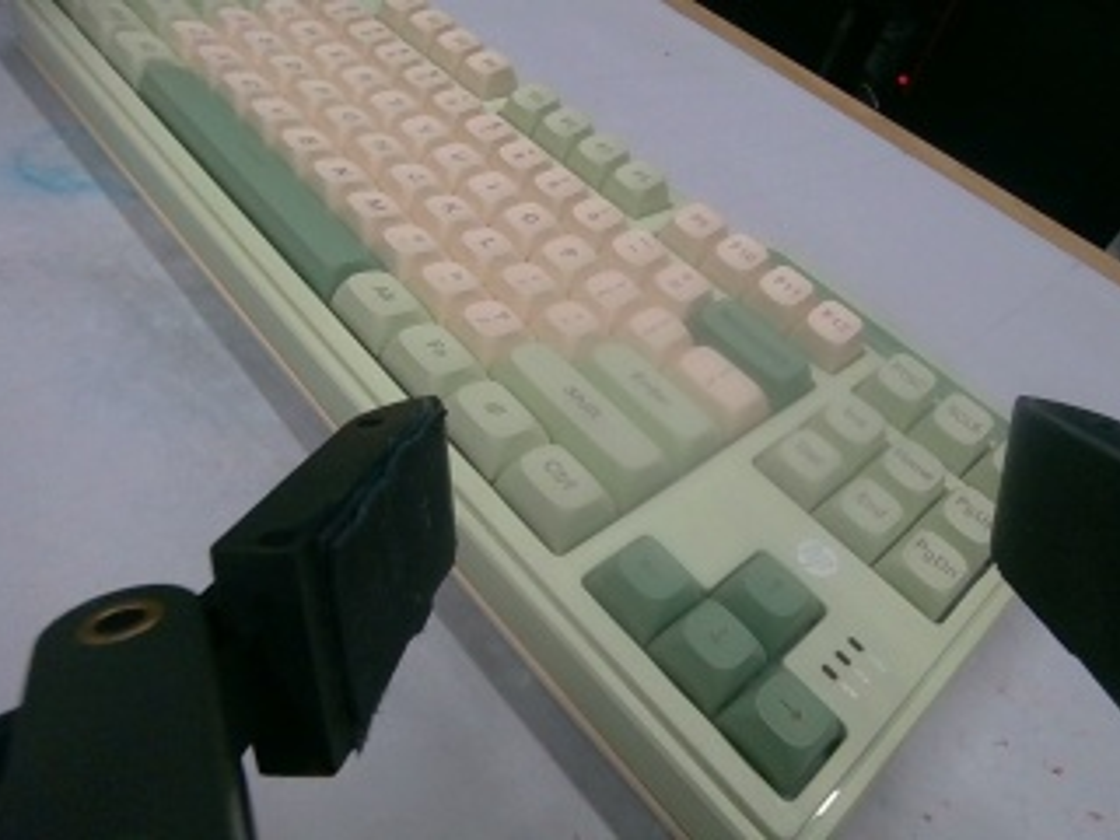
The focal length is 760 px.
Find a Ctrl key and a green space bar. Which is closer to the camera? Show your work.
Ctrl key: at (547, 484), depth ≈ 16.4 cm
Green space bar: at (306, 232), depth ≈ 20.2 cm
Compare the depths: 16.4 < 20.2
Closer to the camera: Ctrl key
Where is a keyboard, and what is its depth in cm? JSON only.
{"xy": [722, 456], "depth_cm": 19.1}
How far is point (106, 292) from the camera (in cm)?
20.5
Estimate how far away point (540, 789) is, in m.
0.147
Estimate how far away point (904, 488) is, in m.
0.188
